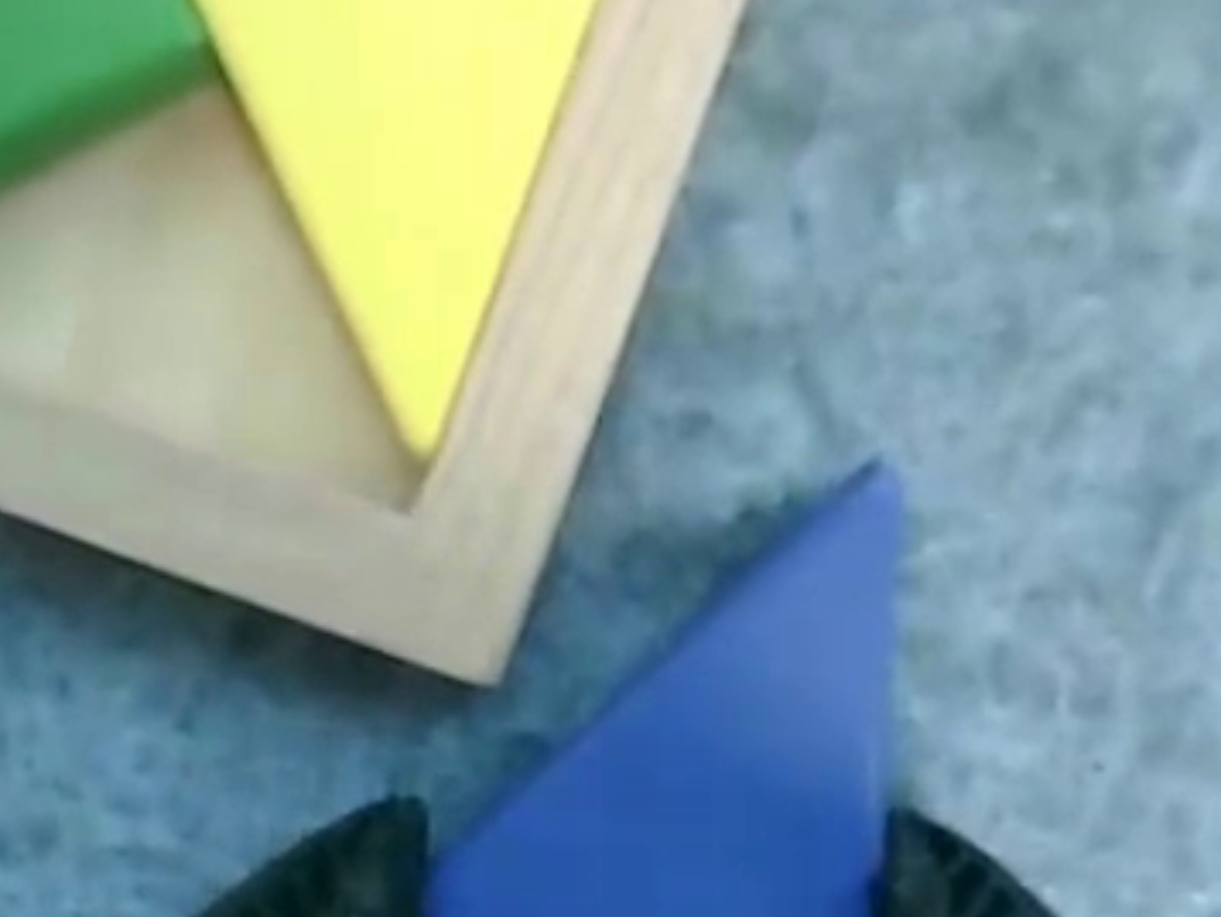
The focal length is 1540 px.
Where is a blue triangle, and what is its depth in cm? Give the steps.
Location: (658, 908)
Edge pixels: (437, 879), (867, 907)
Size in pixels = sqrt((867 - 437)^2 + (907 - 879)^2) = 431 px
Actual size ≈ 3.1 cm
Distance = focal length * actual size / size in pixels = 1540 * 3.1 / 431 = 11.1 cm
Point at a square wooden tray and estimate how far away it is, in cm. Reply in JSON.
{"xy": [111, 360], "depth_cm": 11.6}
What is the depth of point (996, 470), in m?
0.118
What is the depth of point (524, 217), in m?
0.109
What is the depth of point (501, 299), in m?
0.110
